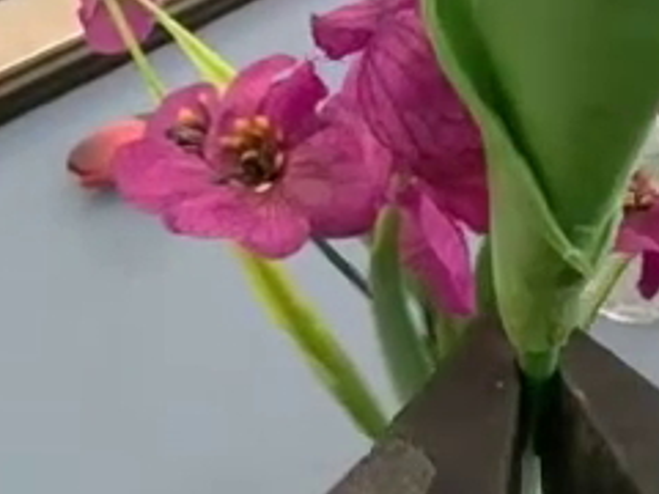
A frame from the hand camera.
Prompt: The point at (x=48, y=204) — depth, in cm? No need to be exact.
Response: 46 cm

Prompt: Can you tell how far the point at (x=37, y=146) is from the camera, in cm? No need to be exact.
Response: 49 cm

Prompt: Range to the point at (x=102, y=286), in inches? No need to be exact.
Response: 17 in

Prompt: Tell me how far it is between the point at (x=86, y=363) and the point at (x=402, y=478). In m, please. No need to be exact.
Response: 0.35 m

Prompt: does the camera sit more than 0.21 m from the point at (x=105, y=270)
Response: yes

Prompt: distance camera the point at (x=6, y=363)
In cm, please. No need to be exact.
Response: 40 cm

